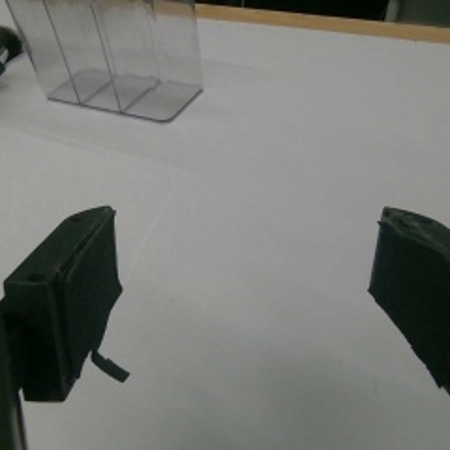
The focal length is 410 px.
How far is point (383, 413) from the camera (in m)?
0.150
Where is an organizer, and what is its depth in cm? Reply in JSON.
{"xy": [113, 49], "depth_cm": 27.0}
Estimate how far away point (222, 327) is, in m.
0.181
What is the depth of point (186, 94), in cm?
30.6
